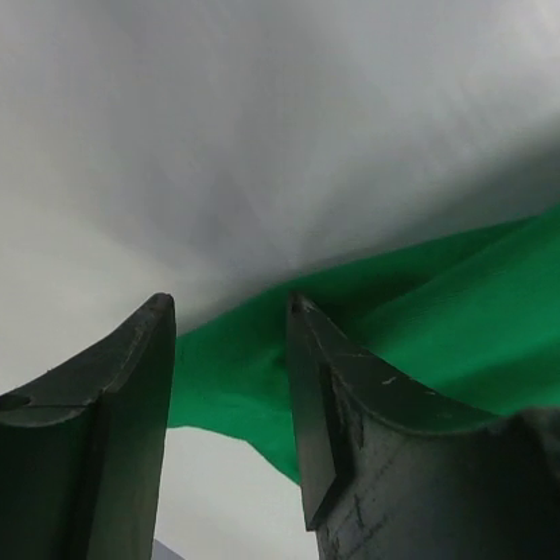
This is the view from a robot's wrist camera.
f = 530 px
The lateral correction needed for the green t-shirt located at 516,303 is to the right.
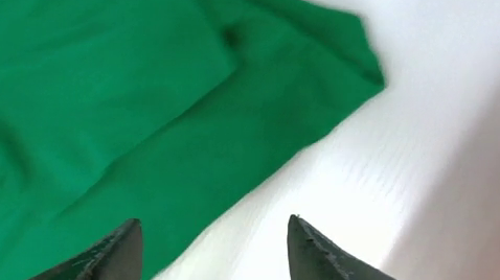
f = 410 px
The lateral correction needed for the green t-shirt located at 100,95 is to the left.
